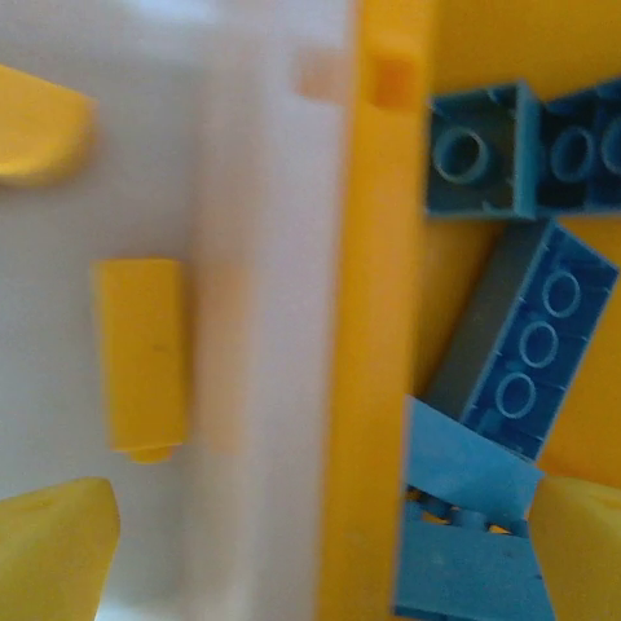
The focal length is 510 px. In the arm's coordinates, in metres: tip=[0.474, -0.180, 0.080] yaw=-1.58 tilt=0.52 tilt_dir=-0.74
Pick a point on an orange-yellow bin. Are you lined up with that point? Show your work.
Orange-yellow bin: at (373, 259)
Where the gripper would land: (252, 421)
Gap right in the picture ≈ 0.001 m
Gap up in the picture ≈ 0.044 m
Picture right, in the arm's axes = (cos(yaw), sin(yaw)) = (cos(-1.58), sin(-1.58)) = (-0.009, -1.000)
Picture up, in the arm's axes = (-sin(yaw), cos(yaw)) = (1.000, -0.009)
Move = gap right × picture right + gap up × picture up = 0.001 × (-0.009, -1.000) + 0.044 × (1.000, -0.009) = (0.044, -0.001) m
New position = tip + move = (0.474, -0.180) + (0.044, -0.001) = (0.518, -0.181) m
Distance to move = √(0.044² + (-0.001)²) = 0.044 m
Lined up (within 0.02 m)? 0.044 ≥ 0.02, so no
